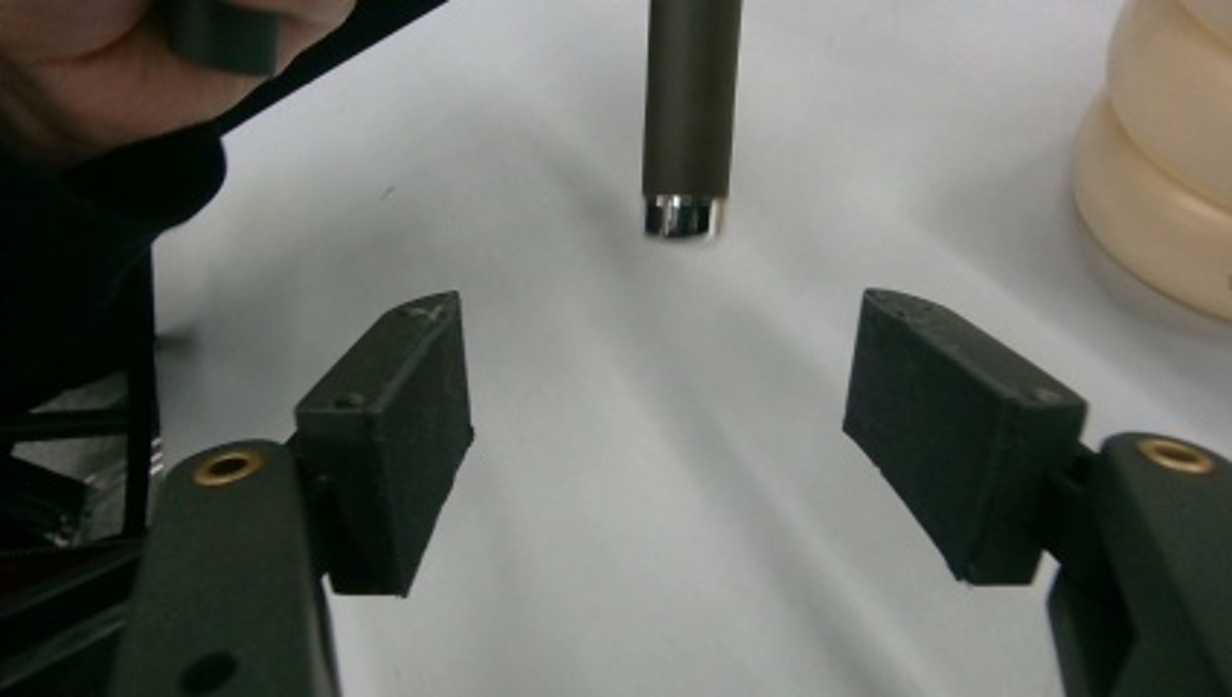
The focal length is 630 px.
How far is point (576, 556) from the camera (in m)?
0.178
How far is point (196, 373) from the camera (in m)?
0.279
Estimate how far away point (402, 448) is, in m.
0.077
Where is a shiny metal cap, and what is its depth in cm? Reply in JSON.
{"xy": [681, 216], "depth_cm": 12.9}
